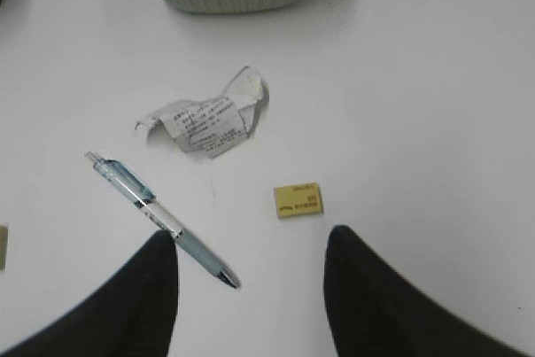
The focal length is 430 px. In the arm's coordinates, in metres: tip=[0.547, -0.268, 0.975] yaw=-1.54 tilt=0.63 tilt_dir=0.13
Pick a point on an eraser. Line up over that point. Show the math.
Eraser: pixel (298, 200)
Spot straight below the gripper: (267, 260)
Offset right in the picture ≈ 0.023 m
Offset up in the picture ≈ 0.040 m
Picture right, in the arm's axes = (cos(yaw), sin(yaw)) = (cos(-1.54), sin(-1.54)) = (0.031, -1.000)
Picture up, in the arm's axes = (-sin(yaw), cos(yaw)) = (1.000, 0.031)
Move = offset right * picture right + offset up * picture up = 0.023 * (0.031, -1.000) + 0.040 * (1.000, 0.031) = (0.041, -0.022) m
New position = tip + move = (0.547, -0.268) + (0.041, -0.022) = (0.588, -0.290) m
Distance to move = sqrt(0.041^2 + (-0.022)^2) = 0.047 m
Lined up before moving (within 0.02 m)? 0.047 >= 0.02, so no
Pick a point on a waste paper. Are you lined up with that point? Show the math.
Waste paper: pixel (204, 120)
Spot straight below the gripper: (267, 260)
Offset right in the picture ≈ -0.041 m
Offset up in the picture ≈ 0.093 m
Picture right, in the arm's axes = (cos(yaw), sin(yaw)) = (cos(-1.54), sin(-1.54)) = (0.031, -1.000)
Picture up, in the arm's axes = (-sin(yaw), cos(yaw)) = (1.000, 0.031)
Move = offset right * picture right + offset up * picture up = -0.041 * (0.031, -1.000) + 0.093 * (1.000, 0.031) = (0.092, 0.044) m
New position = tip + move = (0.547, -0.268) + (0.092, 0.044) = (0.639, -0.224) m
Distance to move = sqrt(0.092^2 + 0.044^2) = 0.102 m
Lined up (within 0.02 m)? 0.102 >= 0.02, so no
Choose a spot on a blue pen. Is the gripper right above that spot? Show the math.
Blue pen: pixel (162, 221)
Spot straight below the gripper: (267, 260)
Offset right in the picture ≈ -0.074 m
Offset up in the picture ≈ 0.027 m
Picture right, in the arm's axes = (cos(yaw), sin(yaw)) = (cos(-1.54), sin(-1.54)) = (0.031, -1.000)
Picture up, in the arm's axes = (-sin(yaw), cos(yaw)) = (1.000, 0.031)
Move = offset right * picture right + offset up * picture up = -0.074 * (0.031, -1.000) + 0.027 * (1.000, 0.031) = (0.025, 0.075) m
New position = tip + move = (0.547, -0.268) + (0.025, 0.075) = (0.572, -0.193) m
Distance to move = sqrt(0.025^2 + 0.075^2) = 0.079 m
Lined up (within 0.02 m)? 0.079 >= 0.02, so no
